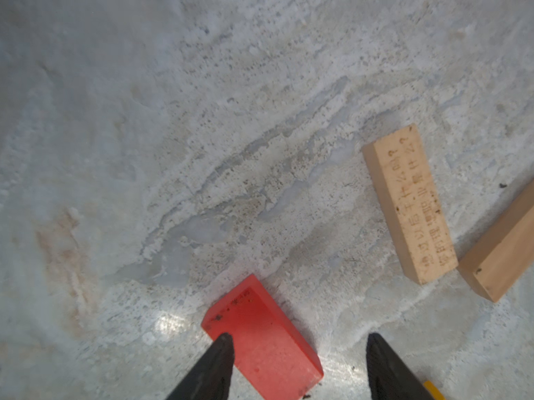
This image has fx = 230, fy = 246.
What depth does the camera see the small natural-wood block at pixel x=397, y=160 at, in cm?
Relative to the camera, the small natural-wood block at pixel x=397, y=160 sits at a depth of 11.2cm.
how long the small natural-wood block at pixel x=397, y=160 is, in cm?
The span of the small natural-wood block at pixel x=397, y=160 along its longest direction is 7.4cm.
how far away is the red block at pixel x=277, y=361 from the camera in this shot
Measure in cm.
The red block at pixel x=277, y=361 is at a depth of 11.2cm.
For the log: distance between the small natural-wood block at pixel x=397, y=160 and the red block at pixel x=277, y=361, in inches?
The Euclidean distance from the small natural-wood block at pixel x=397, y=160 to the red block at pixel x=277, y=361 measures 4.3in.
